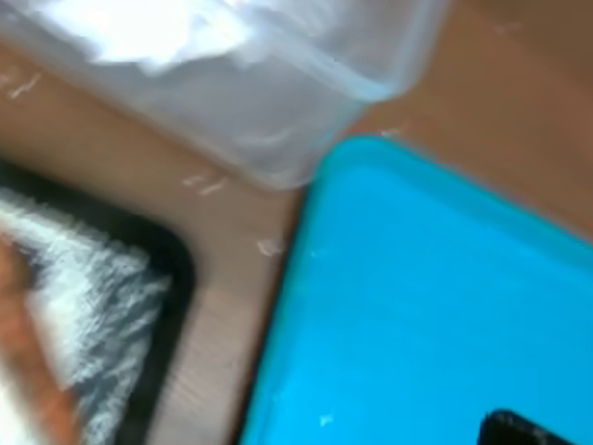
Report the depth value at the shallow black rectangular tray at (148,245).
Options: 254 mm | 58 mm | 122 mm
254 mm
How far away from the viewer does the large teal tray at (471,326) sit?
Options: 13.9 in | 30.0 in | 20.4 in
13.9 in
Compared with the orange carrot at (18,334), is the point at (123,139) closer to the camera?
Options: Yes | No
No
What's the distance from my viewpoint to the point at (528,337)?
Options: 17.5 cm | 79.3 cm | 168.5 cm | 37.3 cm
37.3 cm
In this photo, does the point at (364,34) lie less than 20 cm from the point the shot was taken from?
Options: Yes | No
No
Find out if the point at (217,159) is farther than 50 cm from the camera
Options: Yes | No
No
